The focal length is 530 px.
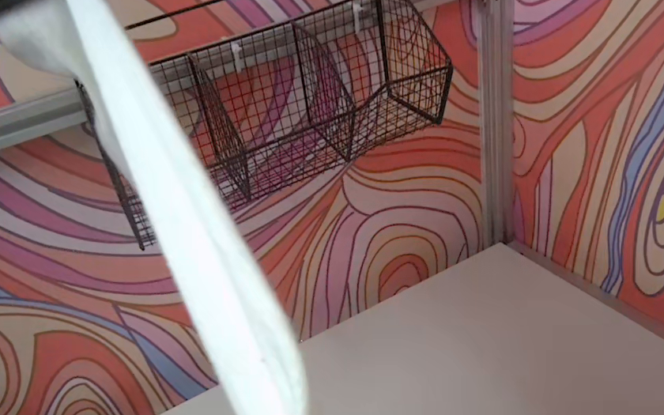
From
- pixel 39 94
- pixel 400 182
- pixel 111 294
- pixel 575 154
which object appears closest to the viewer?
pixel 39 94

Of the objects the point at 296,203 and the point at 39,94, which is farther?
the point at 296,203

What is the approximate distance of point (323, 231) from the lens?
0.783 metres

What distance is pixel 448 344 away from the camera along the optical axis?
0.693 meters

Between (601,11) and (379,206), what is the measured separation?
0.362 m

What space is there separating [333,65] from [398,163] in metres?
0.185

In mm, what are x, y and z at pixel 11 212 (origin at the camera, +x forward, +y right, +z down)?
(600, -352, 9)

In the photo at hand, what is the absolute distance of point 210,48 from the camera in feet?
1.996

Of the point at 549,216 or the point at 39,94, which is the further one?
the point at 549,216

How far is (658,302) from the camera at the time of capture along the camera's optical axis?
0.668 m

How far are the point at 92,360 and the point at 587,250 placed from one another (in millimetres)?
703

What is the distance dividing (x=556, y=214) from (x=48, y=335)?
71.9cm

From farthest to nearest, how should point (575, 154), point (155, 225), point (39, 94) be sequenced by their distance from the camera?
point (575, 154)
point (39, 94)
point (155, 225)

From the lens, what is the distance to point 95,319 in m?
0.674

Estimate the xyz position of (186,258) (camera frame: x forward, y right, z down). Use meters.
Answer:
(0.104, -0.028, 0.010)

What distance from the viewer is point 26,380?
0.655 metres

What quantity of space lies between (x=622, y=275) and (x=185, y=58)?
613 millimetres

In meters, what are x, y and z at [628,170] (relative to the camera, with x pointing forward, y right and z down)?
(0.671, 0.373, -0.040)

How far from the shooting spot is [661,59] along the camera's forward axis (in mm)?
601

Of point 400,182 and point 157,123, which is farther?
point 400,182

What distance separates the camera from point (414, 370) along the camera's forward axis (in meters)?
0.663

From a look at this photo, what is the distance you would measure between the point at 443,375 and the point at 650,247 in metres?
0.305

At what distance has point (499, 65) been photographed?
0.799m
